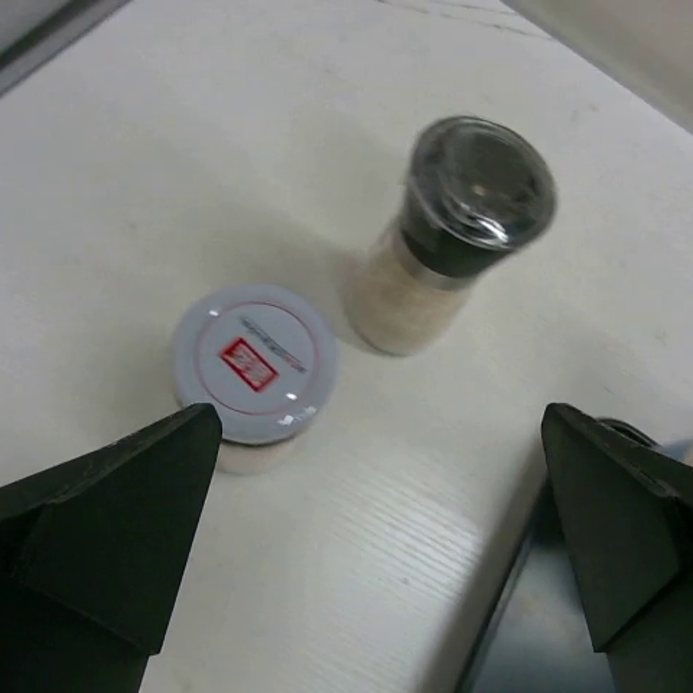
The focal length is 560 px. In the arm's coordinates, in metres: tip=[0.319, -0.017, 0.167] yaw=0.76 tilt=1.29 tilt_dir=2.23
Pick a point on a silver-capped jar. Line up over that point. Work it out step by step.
Silver-capped jar: at (480, 198)
Spot straight below the gripper: (289, 499)
Offset right in the image ≈ 0.046 m
Offset up in the image ≈ 0.097 m
Image right, in the arm's axes = (cos(yaw), sin(yaw)) = (cos(0.76), sin(0.76)) = (0.725, 0.689)
Image up, in the arm's axes = (-sin(yaw), cos(yaw)) = (-0.689, 0.725)
Move = offset right × image right + offset up × image up = 0.046 × (0.725, 0.689) + 0.097 × (-0.689, 0.725) = (-0.033, 0.102) m
New position = tip + move = (0.319, -0.017) + (-0.033, 0.102) = (0.286, 0.085) m
Distance to move = √((-0.033)² + 0.102²) = 0.107 m
Lined up already (within 0.02 m)? 0.107 ≥ 0.02, so no
